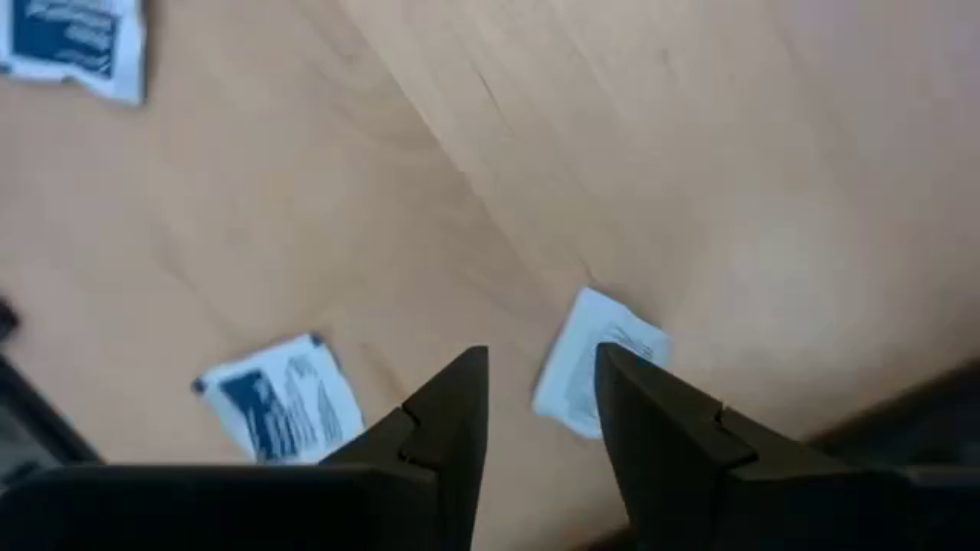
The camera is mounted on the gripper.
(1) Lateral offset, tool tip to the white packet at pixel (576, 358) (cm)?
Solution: right: 1.8 centimetres
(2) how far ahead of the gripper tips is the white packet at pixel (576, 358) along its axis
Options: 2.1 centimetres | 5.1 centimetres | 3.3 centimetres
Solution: 5.1 centimetres
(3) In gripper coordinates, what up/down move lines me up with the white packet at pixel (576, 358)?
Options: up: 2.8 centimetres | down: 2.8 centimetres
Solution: down: 2.8 centimetres
